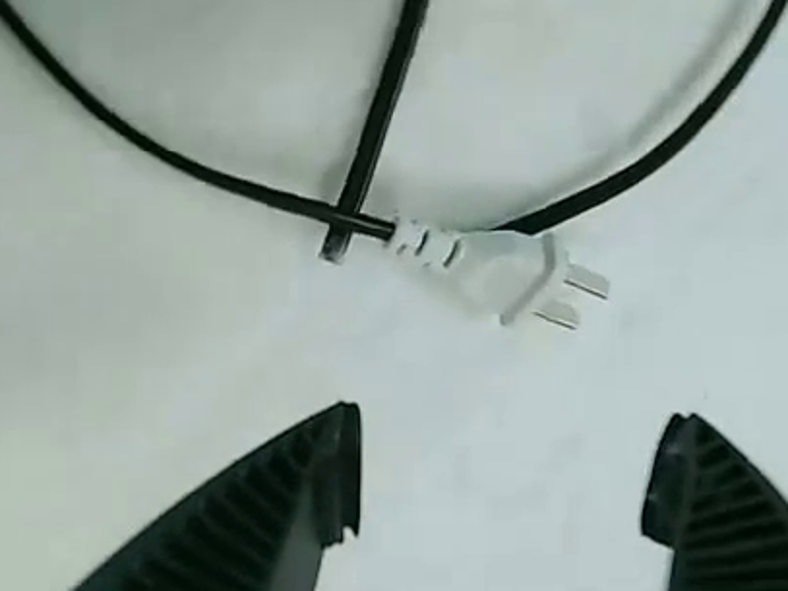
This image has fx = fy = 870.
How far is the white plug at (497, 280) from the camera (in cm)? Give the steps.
Real size ≈ 2.1 cm
Edge pixels: (494, 313), (502, 230)
Size in the image = √((502 - 494)² + (313 - 230)²) = 83 px
Distance from the camera = focal length × real size / size in the image = 870 × 2.1 / 83 = 22.0 cm
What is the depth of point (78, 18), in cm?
17.4
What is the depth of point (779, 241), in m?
0.238
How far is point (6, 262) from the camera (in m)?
0.181
